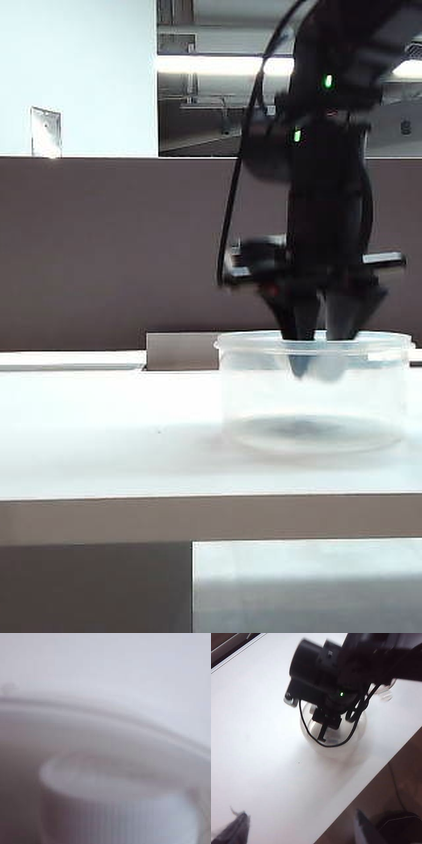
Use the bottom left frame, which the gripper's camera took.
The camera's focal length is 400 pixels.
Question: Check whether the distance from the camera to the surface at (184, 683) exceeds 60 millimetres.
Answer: Yep.

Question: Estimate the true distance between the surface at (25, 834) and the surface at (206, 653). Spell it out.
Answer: Eighty-four millimetres.

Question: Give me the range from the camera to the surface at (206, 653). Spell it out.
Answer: One hundred twenty-eight millimetres.

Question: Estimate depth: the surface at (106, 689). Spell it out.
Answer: One hundred thirty millimetres.

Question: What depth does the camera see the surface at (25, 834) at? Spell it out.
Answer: One hundred thirty-six millimetres.

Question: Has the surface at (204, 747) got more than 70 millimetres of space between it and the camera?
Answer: Yep.

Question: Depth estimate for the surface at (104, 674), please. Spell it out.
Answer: One hundred twenty-nine millimetres.

